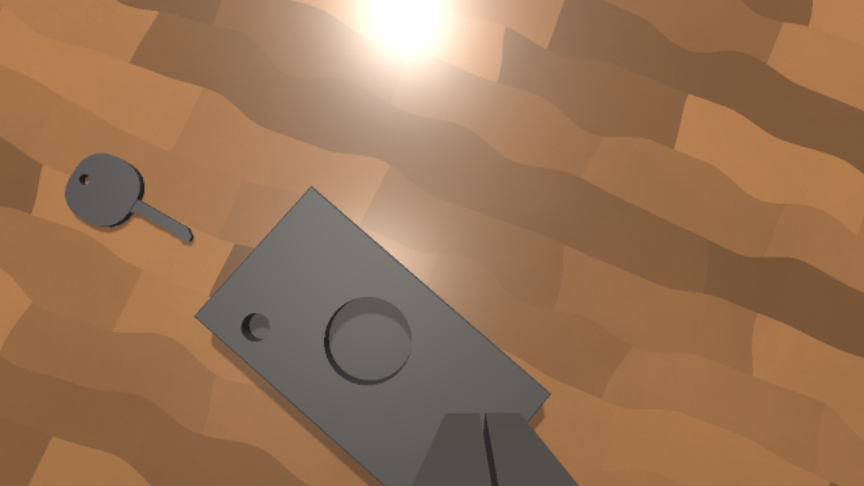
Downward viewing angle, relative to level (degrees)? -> About 85°.
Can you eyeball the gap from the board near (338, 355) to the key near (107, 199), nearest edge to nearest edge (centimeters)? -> About 2.4 cm.
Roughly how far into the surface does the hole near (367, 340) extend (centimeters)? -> About 0.9 cm.
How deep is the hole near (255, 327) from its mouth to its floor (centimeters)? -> About 0.8 cm.
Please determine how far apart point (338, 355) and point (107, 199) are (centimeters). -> About 10.2 cm.
